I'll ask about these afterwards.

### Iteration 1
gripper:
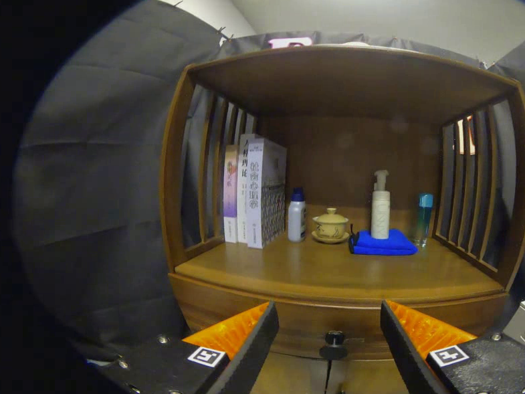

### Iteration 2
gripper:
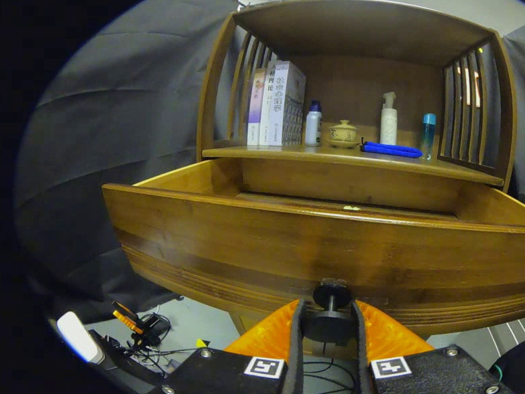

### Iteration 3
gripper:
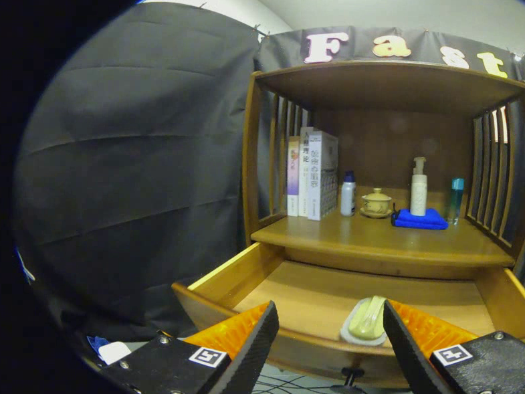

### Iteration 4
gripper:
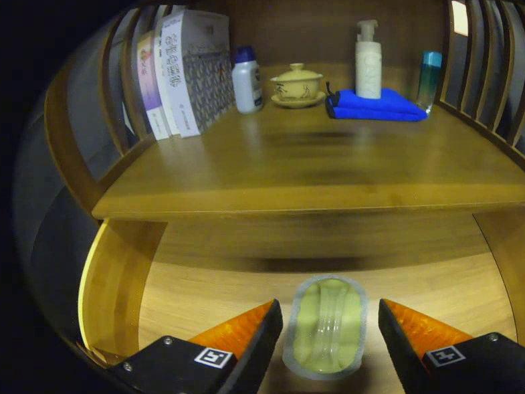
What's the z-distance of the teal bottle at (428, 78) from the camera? 22.9 cm
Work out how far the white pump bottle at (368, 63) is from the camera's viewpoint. 25.0 cm
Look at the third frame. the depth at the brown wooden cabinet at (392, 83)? 33.0 cm
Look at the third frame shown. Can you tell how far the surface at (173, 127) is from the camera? 85.3 cm
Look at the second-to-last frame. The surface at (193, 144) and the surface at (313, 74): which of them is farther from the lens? the surface at (193, 144)
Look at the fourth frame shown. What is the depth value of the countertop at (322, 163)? 18.3 cm
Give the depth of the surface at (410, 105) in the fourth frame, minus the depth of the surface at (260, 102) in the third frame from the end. -25.6 cm
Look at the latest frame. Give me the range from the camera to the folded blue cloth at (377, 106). 24.4 cm
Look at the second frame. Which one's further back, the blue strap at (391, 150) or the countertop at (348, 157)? the blue strap
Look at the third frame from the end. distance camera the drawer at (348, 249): 12.3 cm
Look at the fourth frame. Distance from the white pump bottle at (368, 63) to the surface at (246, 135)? 22.8 cm
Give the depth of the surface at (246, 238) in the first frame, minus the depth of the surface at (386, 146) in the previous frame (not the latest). -9.0 cm
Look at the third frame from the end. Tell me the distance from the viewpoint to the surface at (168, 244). 19.0 cm
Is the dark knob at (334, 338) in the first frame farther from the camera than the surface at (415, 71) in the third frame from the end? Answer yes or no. no
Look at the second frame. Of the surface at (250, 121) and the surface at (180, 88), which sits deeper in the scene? the surface at (180, 88)
